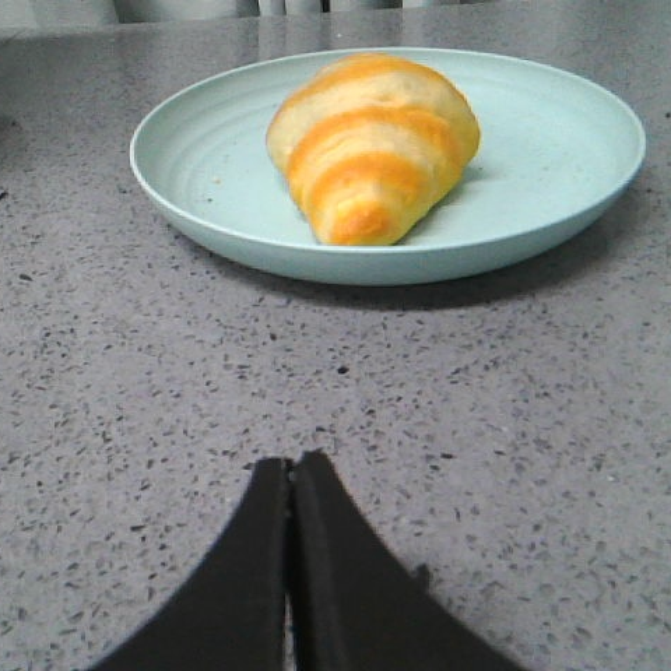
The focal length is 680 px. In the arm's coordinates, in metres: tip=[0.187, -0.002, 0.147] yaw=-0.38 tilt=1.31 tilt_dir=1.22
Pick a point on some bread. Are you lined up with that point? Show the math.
Bread: at (376, 140)
Where the gripper would land, going straight down: (324, 639)
Gap right in the image ≈ 0.029 m
Gap up in the image ≈ 0.158 m
Image right, in the arm's axes = (cos(yaw), sin(yaw)) = (cos(-0.38), sin(-0.38)) = (0.929, -0.371)
Image up, in the arm's axes = (-sin(yaw), cos(yaw)) = (0.371, 0.929)
Move = gap right × image right + gap up × image up = 0.029 × (0.929, -0.371) + 0.158 × (0.371, 0.929) = (0.086, 0.136) m
Goal = tip + move = (0.187, -0.002) + (0.086, 0.136) = (0.273, 0.134) m
Distance to move = √(0.086² + 0.136²) = 0.161 m
Lined up (within 0.02 m)? 0.161 ≥ 0.02, so no
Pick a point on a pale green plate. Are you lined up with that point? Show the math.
Pale green plate: at (545, 168)
Where the gripper would land, going straight down: (324, 639)
Gap right in the image ≈ 0.102 m
Gap up in the image ≈ 0.192 m
Image right, in the arm's axes = (cos(yaw), sin(yaw)) = (cos(-0.38), sin(-0.38)) = (0.929, -0.371)
Image up, in the arm's axes = (-sin(yaw), cos(yaw)) = (0.371, 0.929)
Move = gap right × image right + gap up × image up = 0.102 × (0.929, -0.371) + 0.192 × (0.371, 0.929) = (0.166, 0.141) m
Goal = tip + move = (0.187, -0.002) + (0.166, 0.141) = (0.353, 0.139) m
Distance to move = √(0.166² + 0.141²) = 0.218 m
Lined up (within 0.02 m)? 0.218 ≥ 0.02, so no
